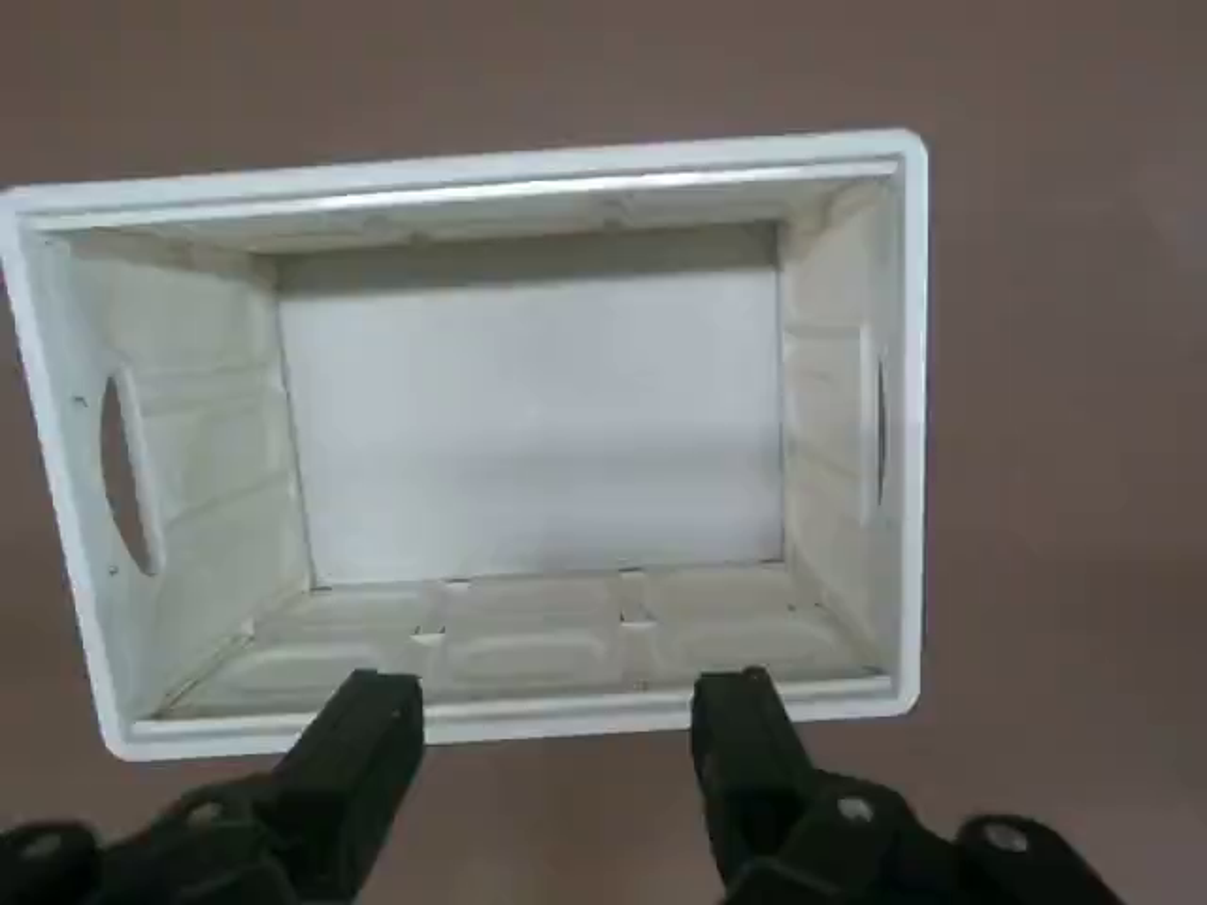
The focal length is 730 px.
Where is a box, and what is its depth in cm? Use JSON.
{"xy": [547, 432], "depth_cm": 53.7}
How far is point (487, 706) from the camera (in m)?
0.365
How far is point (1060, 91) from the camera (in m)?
0.525
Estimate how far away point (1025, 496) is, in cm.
57.3
